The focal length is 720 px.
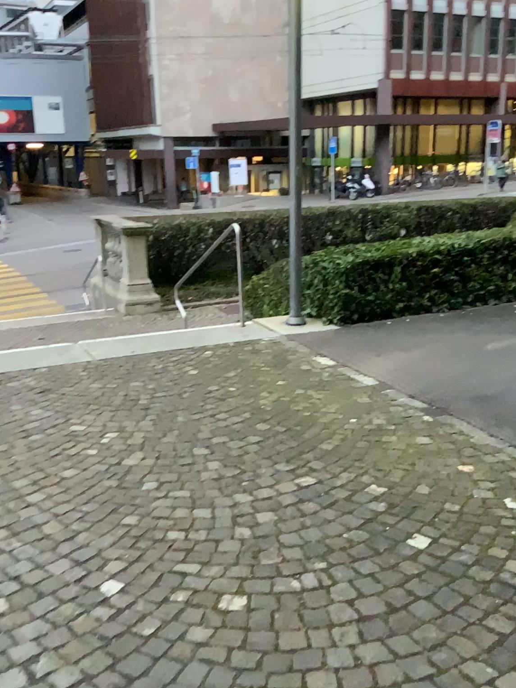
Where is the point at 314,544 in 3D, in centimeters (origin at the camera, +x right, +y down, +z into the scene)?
(23, 81, 288)

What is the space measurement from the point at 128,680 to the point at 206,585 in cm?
53

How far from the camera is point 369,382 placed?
497 cm

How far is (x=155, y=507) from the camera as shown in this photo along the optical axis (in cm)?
325

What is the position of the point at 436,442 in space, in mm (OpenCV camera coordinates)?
(977, 541, 3902)

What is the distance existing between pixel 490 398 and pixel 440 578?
220cm

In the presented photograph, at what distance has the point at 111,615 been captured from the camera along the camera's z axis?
247 centimetres

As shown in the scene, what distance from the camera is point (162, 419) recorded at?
14.3 ft

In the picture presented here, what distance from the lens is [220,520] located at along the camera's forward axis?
3107 mm

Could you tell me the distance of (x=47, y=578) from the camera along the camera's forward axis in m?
2.71

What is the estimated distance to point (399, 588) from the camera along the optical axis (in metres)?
2.56

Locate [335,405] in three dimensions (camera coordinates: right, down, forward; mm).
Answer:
(489, 392, 4540)

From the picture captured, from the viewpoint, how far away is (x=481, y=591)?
99.5 inches

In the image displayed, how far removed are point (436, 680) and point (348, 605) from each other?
44 cm

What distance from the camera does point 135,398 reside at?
186 inches
